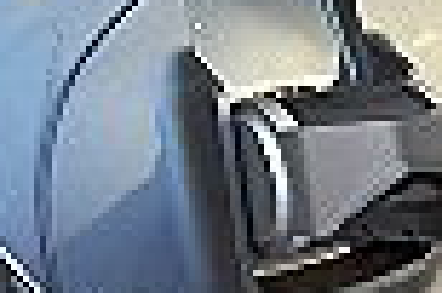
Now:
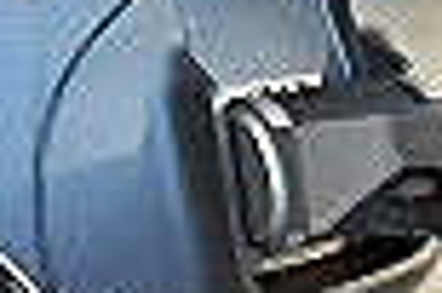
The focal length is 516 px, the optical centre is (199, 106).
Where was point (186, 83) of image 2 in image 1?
[192, 84]
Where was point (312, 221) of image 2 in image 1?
[315, 226]
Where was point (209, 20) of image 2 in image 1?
[215, 21]
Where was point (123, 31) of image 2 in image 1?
[129, 31]
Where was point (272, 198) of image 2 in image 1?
[277, 202]
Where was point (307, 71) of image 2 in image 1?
[314, 72]
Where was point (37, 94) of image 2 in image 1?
[43, 94]
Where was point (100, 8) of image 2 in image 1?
[106, 8]
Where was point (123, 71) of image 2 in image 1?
[129, 72]
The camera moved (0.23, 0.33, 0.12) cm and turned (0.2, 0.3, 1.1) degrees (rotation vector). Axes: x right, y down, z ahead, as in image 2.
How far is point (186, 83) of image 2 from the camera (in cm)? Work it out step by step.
Same point in image 1: (192, 84)
Lens distortion: small
With the camera's turn undone = (192, 84) rotated by (-0.2, -0.3, -1.1) degrees = (189, 86)
Shift in x = 189 − 186 = 3 px, too small to triangulate
Estimated depth ≈ 42.3 cm
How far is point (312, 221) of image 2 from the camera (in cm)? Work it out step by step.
Same point in image 1: (315, 226)
Lens distortion: small
With the camera's turn undone = (315, 226) rotated by (-0.2, -0.3, -1.1) degrees = (315, 226)
Shift in y = 226 − 221 = 5 px, too small to triangulate
Estimated depth ≈ 34.1 cm
